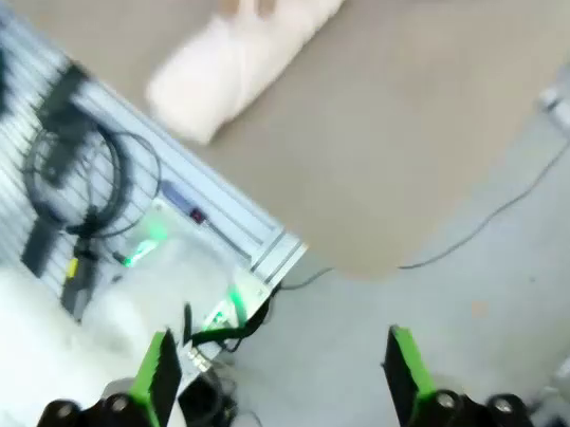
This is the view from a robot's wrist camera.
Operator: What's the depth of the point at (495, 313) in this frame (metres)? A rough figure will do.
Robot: Looking through the camera, the point at (495, 313) is about 1.35 metres away.
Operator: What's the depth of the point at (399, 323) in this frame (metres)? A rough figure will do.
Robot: Looking through the camera, the point at (399, 323) is about 1.40 metres away.
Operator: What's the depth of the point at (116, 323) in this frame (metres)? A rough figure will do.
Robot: Looking through the camera, the point at (116, 323) is about 0.35 metres away.
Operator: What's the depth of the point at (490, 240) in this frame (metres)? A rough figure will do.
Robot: Looking through the camera, the point at (490, 240) is about 1.32 metres away.
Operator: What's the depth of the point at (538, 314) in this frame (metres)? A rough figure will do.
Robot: Looking through the camera, the point at (538, 314) is about 1.32 metres away.
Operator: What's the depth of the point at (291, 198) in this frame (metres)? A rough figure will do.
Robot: Looking through the camera, the point at (291, 198) is about 0.43 metres away.
